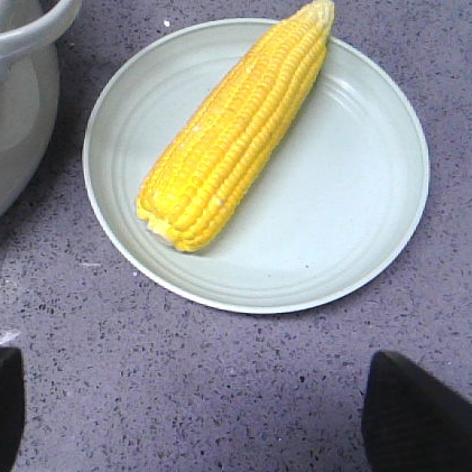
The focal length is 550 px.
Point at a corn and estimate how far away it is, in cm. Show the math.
Pixel: (194, 187)
Opposite edges: (210, 95), (279, 141)
Size in the image = sqrt((279 - 210)**2 + (141 - 95)**2) = 83 px
Real size ~ 4.6 cm
Distance from the camera = focal length * real size / size in the image = 550 * 4.6 / 83 = 30.5 cm
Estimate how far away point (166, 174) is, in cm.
28.9
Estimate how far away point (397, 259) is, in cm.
32.5
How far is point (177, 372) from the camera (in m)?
0.296
